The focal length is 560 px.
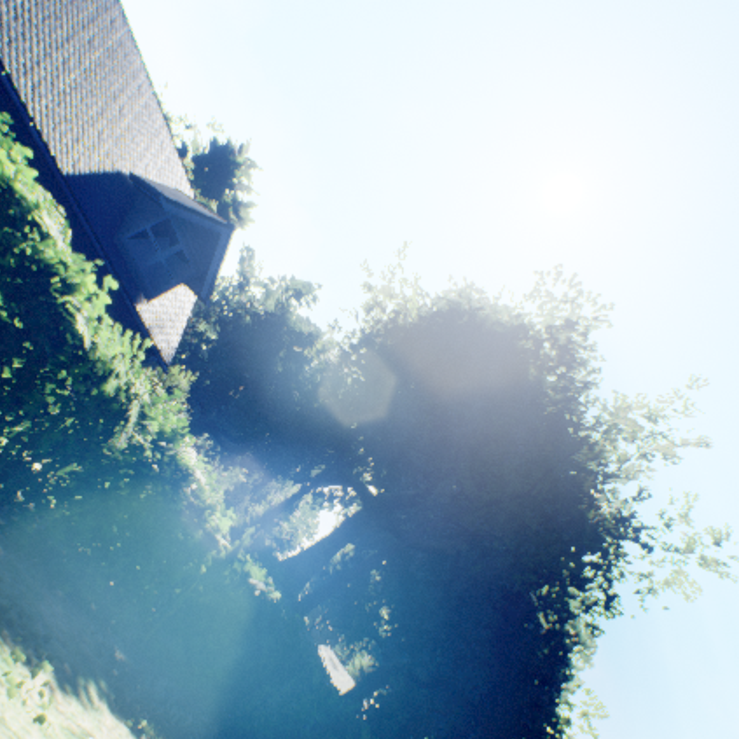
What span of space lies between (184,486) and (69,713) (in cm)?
289

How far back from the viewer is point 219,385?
61488mm

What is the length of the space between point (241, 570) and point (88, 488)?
294 centimetres

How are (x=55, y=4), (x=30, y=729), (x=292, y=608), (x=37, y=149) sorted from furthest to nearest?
(x=292, y=608) → (x=55, y=4) → (x=37, y=149) → (x=30, y=729)

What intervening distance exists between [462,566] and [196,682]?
125 feet

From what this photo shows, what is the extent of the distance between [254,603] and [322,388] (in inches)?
1432

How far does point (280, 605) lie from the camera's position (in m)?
9.51

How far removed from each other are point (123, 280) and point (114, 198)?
2.21m

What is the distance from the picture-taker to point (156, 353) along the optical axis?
53.6ft

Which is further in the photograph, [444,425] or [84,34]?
[444,425]

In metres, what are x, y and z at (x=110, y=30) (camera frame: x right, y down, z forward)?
(-7.29, -9.37, 16.18)

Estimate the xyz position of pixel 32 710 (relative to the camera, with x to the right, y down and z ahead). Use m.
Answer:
(-2.65, 2.68, 3.84)

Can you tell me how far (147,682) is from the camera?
24.2ft

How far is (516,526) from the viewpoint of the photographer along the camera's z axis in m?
37.7

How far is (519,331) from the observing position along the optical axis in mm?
37913

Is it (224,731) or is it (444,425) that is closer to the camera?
(224,731)

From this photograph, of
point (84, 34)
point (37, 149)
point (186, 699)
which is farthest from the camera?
point (84, 34)

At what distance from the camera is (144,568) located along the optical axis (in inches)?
283

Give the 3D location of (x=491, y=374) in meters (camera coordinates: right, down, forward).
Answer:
(7.67, 0.57, 37.21)

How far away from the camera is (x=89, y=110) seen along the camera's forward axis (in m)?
14.5

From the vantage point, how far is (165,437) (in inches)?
257

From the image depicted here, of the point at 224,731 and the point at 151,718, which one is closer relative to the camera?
the point at 151,718

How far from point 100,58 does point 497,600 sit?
36.2 m
